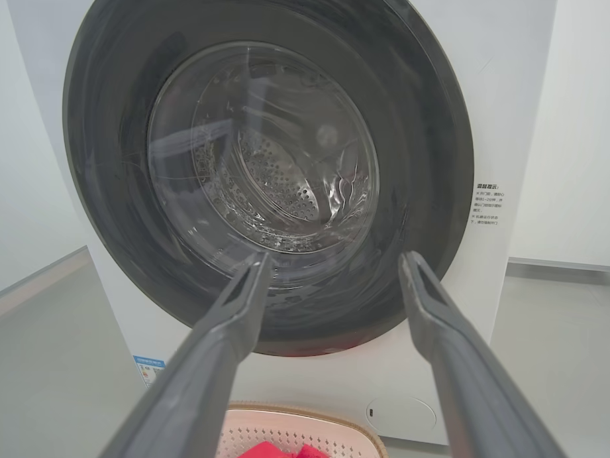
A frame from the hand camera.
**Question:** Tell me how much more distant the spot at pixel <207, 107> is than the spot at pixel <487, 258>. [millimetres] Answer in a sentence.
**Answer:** It's 71 mm deeper.

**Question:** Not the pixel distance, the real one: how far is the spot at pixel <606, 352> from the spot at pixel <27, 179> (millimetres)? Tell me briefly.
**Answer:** ~1640 mm

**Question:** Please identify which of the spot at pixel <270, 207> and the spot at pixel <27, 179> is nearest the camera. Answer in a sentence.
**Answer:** The spot at pixel <270, 207> sits closer.

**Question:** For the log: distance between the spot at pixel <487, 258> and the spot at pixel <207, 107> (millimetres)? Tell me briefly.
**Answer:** Close to 389 mm.

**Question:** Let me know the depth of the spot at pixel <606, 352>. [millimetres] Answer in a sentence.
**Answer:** I'd estimate 660 mm.

